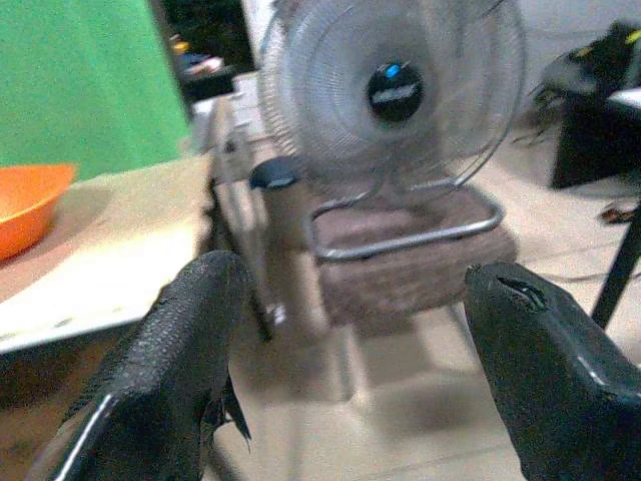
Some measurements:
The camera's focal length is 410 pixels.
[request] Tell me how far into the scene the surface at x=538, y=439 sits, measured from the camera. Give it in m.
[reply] 0.071 m
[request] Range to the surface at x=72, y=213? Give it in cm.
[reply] 50.5 cm
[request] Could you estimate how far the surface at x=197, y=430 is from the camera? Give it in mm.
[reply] 68 mm
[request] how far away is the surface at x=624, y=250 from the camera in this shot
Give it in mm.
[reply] 644 mm
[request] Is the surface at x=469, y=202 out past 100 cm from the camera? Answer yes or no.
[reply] no
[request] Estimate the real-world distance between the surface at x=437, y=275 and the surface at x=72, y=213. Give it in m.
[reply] 0.594 m
